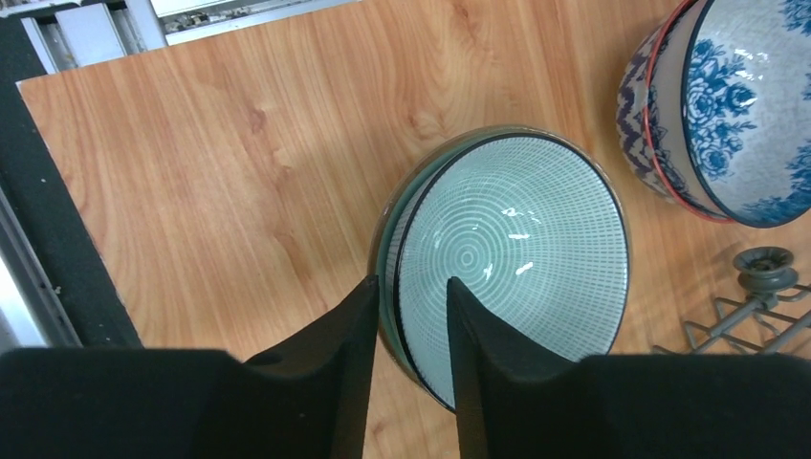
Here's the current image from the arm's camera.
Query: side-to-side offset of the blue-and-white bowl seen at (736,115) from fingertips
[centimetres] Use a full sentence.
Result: The left-right offset of the blue-and-white bowl seen at (736,115) with respect to the end effector is 18.2 centimetres right.
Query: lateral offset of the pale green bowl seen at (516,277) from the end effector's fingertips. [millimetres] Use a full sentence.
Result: To line the gripper up with the pale green bowl seen at (516,277), it needs to move 49 millimetres right.
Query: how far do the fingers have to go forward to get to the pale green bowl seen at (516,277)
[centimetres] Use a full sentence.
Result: Depth-wise, along the approach, the pale green bowl seen at (516,277) lies in front of the fingers by 2.8 centimetres.
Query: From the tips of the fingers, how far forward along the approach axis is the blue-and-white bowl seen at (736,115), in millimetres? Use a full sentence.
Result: For the fingertips to be even with the blue-and-white bowl seen at (736,115), the arm must advance 122 millimetres.
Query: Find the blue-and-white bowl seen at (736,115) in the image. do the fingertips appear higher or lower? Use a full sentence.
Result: In the image, the fingertips appear lower than the blue-and-white bowl seen at (736,115).
